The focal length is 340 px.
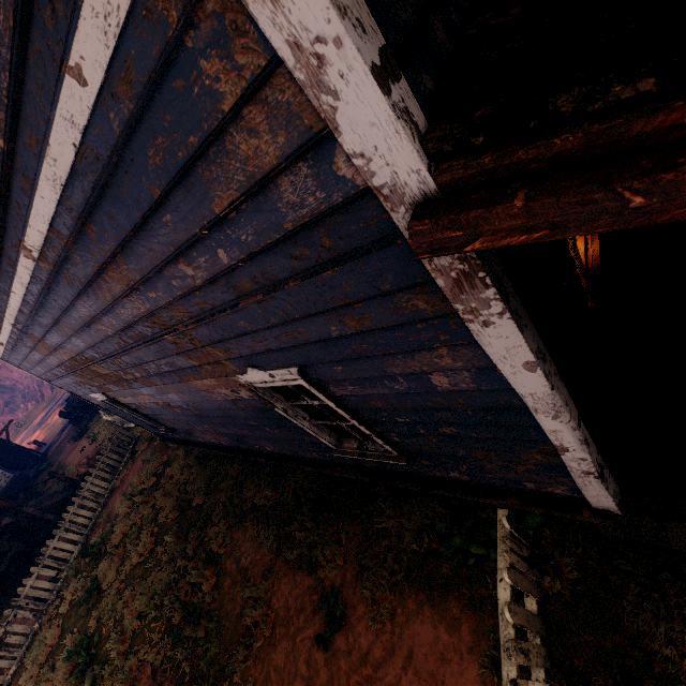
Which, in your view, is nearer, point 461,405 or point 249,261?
point 249,261

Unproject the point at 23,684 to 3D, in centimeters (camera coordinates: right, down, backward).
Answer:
(-785, 837, -841)

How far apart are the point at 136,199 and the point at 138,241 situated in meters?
0.36

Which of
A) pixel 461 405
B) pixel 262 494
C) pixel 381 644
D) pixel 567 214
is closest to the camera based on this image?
pixel 567 214

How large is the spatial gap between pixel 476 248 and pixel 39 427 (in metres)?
46.8

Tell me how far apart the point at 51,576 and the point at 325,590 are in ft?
34.1

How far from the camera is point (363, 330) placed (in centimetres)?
184

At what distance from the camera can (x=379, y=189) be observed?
111 centimetres

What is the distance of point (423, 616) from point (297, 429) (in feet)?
8.86

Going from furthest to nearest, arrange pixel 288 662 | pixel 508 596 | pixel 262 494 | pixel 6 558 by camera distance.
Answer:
1. pixel 6 558
2. pixel 262 494
3. pixel 288 662
4. pixel 508 596

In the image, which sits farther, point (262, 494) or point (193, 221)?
point (262, 494)

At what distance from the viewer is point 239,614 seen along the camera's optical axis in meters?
6.14

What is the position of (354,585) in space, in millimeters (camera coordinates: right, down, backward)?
(163, 3511, -4961)

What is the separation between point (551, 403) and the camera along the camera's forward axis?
180cm

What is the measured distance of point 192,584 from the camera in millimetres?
7188

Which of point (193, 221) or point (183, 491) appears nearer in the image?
point (193, 221)

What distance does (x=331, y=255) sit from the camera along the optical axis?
148 cm

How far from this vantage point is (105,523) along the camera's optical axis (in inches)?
438

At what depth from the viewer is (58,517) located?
13664 mm

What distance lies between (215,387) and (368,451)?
177cm

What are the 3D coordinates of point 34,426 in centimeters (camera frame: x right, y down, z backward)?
(-3335, 899, -3712)

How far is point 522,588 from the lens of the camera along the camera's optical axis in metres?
3.12

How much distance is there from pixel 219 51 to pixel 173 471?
11440 mm
